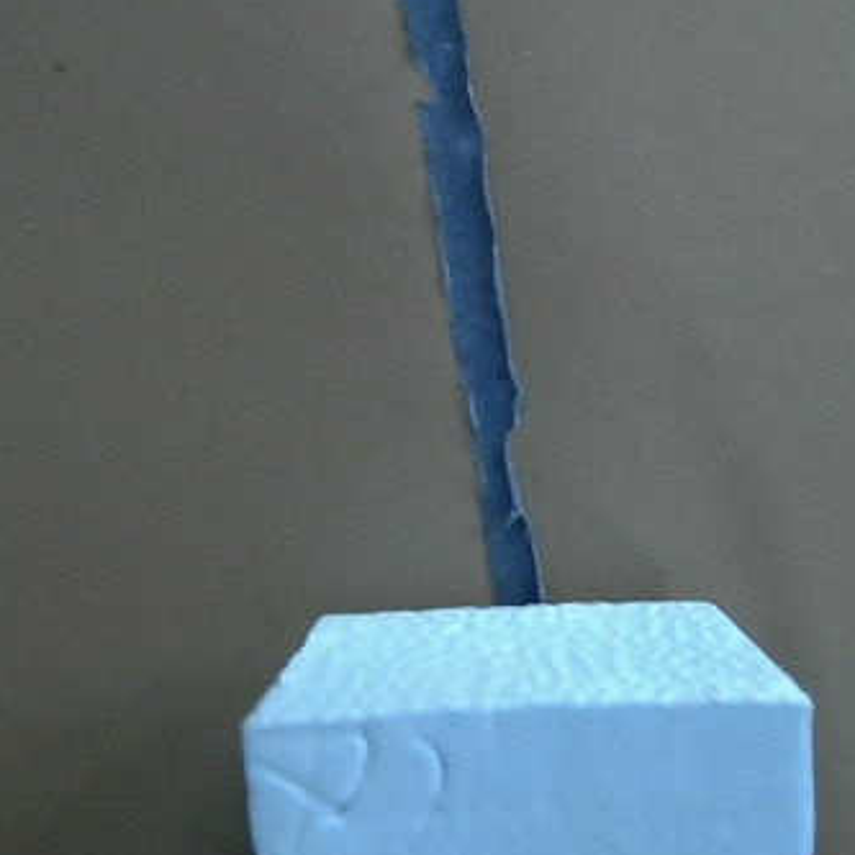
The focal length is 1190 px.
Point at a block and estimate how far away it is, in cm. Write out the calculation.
Pixel: (558, 789)
Edges: (250, 789), (812, 789)
Apparent size = 812 - 250 = 562 px
Actual size ≈ 6.1 cm
Depth = focal length * actual size / apparent size = 1190 * 6.1 / 562 = 12.9 cm
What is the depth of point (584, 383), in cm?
19.1
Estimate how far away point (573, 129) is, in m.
0.191
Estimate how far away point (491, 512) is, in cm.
19.1
